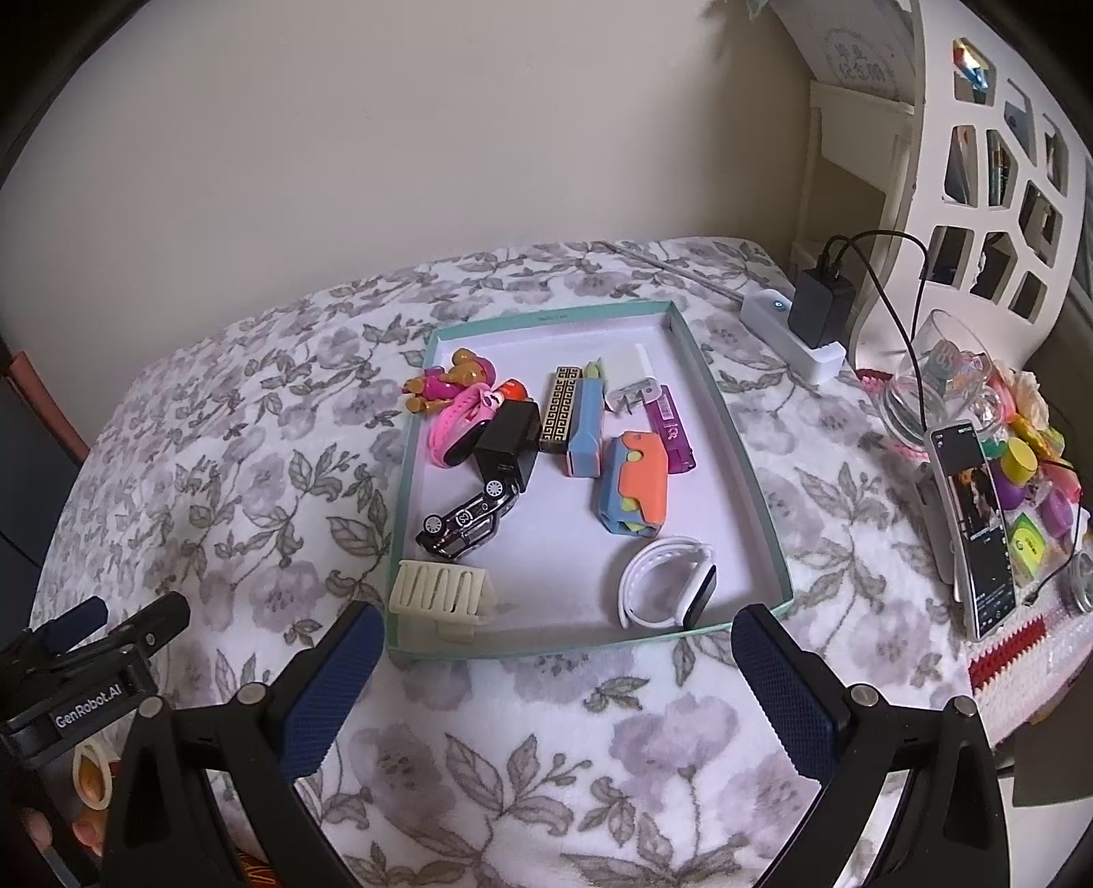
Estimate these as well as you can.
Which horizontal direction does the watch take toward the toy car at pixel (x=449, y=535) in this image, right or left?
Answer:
Left.
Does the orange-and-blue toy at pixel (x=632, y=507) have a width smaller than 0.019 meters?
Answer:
Nope.
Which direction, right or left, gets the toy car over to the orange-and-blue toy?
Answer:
Right.
